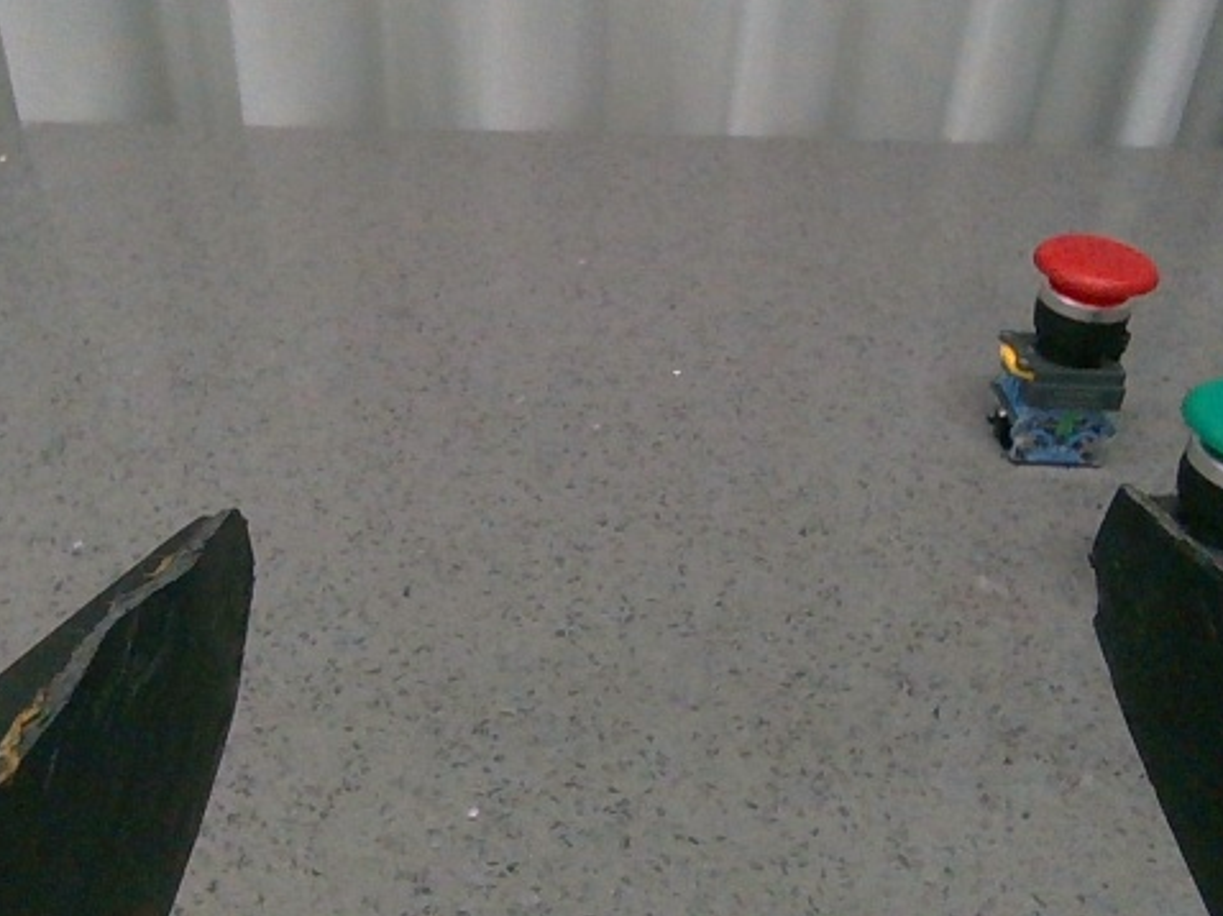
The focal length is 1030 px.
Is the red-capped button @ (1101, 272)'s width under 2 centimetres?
No.
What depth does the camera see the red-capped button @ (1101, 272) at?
About 32.3 centimetres.
